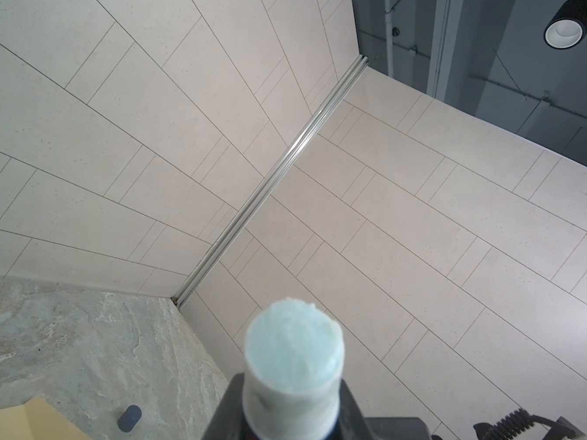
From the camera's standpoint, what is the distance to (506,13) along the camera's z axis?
8.240 ft

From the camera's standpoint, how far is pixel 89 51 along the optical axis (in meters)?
0.459

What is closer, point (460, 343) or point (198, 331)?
point (460, 343)

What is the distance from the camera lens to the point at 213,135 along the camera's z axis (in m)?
0.717

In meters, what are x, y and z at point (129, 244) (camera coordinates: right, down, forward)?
(-0.405, 0.056, 0.706)

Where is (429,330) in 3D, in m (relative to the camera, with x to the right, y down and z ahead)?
(0.323, 0.250, 0.715)

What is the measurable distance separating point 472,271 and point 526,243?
131 mm

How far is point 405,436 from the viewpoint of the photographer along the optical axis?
0.157m

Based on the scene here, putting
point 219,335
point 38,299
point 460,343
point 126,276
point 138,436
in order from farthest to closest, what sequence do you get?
point 219,335 → point 126,276 → point 460,343 → point 38,299 → point 138,436

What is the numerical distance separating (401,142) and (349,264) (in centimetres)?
37.1

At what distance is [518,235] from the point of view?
2.351ft

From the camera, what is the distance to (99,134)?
0.532 metres

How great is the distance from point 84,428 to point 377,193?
2.554ft

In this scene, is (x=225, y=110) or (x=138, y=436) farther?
(x=225, y=110)

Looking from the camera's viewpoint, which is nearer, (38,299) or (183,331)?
(38,299)

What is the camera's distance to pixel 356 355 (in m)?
0.744

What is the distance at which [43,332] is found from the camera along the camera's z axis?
47.9 centimetres

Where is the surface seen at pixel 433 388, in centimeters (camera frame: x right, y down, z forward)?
(31.8, 35.9, 67.7)

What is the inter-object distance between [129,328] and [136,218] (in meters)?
0.234

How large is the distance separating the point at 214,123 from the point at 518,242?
2.528 ft

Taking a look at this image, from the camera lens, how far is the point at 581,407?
1.959ft

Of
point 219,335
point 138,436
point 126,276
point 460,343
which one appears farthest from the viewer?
point 219,335

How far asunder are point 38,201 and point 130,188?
161mm
